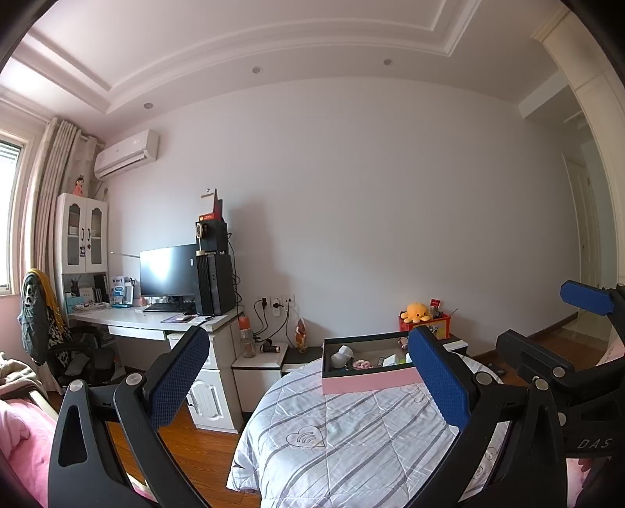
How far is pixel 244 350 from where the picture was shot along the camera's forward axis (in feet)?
4.55

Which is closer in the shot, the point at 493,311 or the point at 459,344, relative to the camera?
the point at 459,344

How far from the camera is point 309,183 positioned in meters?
1.66

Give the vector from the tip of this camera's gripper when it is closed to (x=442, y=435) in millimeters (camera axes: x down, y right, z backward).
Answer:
(259, 225, -135)

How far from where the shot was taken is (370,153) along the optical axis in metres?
1.65

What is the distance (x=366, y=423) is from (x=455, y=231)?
168.4 centimetres

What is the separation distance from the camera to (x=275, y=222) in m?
1.66

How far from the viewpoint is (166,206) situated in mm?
1725

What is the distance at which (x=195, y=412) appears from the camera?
3.661ft

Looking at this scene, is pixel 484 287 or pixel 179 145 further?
pixel 179 145

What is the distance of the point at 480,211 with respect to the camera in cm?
157.9

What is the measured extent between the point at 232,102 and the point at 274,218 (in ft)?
3.82

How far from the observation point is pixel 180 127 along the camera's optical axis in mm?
1748

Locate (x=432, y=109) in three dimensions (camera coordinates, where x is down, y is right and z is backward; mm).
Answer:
(-1306, 1116, -1624)

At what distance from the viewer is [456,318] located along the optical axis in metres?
1.56

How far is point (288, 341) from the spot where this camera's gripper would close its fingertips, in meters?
1.58

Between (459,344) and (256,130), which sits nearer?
(459,344)

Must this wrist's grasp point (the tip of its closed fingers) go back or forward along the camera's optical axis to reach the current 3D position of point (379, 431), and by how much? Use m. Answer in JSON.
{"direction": "forward", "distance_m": 0.194}

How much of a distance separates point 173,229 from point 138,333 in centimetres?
89.9

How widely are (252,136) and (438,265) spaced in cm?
173.3

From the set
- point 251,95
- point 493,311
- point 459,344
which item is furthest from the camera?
point 251,95

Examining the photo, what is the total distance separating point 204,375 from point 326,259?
1066 millimetres

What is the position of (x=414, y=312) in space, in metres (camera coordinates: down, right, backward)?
(0.351, 0.694, -1.406)

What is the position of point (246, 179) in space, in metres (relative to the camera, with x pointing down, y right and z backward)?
(-0.575, -0.442, -1.687)

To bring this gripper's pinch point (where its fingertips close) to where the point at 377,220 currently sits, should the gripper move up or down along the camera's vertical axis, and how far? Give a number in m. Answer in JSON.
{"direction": "up", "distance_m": 0.290}

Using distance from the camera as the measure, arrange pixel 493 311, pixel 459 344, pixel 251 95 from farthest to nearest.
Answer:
pixel 251 95
pixel 493 311
pixel 459 344

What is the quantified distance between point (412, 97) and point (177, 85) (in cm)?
204.2
